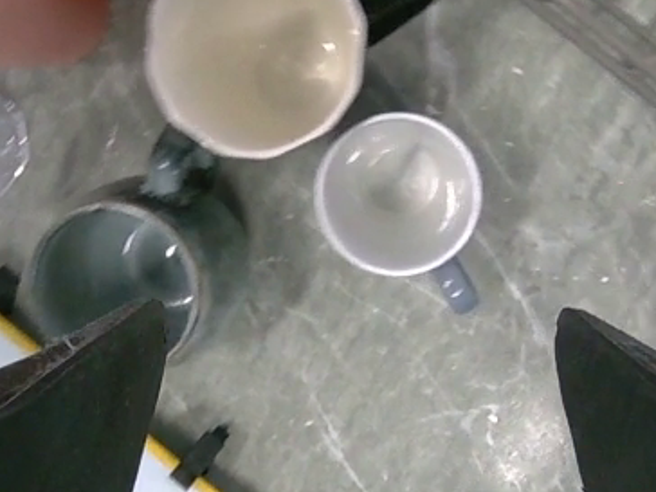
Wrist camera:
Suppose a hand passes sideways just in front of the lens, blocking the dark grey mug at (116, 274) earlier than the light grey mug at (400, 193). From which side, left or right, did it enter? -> left
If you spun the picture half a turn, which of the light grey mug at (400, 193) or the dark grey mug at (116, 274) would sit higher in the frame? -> the dark grey mug
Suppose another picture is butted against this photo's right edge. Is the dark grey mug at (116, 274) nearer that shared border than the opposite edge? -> no
